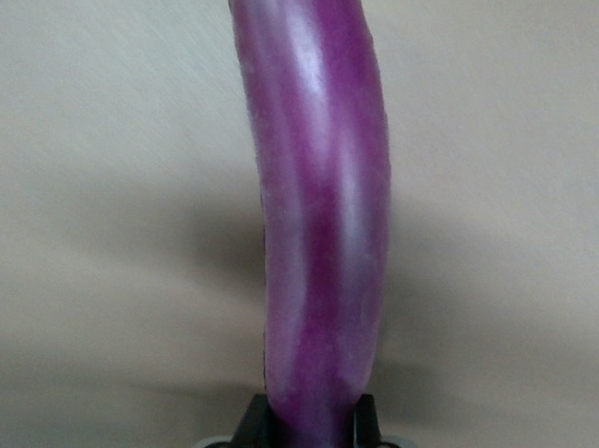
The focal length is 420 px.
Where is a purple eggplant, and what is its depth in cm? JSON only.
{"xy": [304, 45], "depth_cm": 10.3}
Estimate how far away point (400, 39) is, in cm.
15.6
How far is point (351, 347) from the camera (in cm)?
12.7
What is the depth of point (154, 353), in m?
0.174
